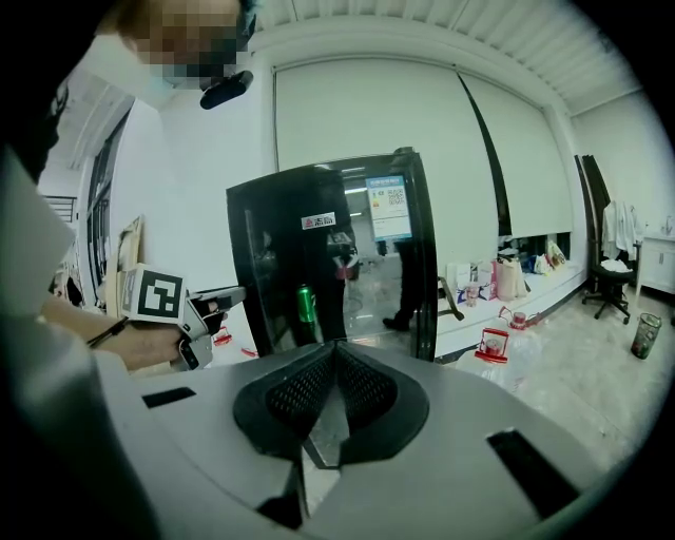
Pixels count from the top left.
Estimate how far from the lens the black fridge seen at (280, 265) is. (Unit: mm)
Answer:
292 millimetres
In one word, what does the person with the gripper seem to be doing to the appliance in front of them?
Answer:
Opening
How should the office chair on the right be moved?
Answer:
Hold it by its back or seat and roll it gently on its wheels, taking care not to drop the things resting on it.
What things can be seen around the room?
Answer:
There is a black fridge, a green can, clear plastic jugs with red tops, bags on a ledge, a chair on wheels, window blinds and a patterned bin-like container.
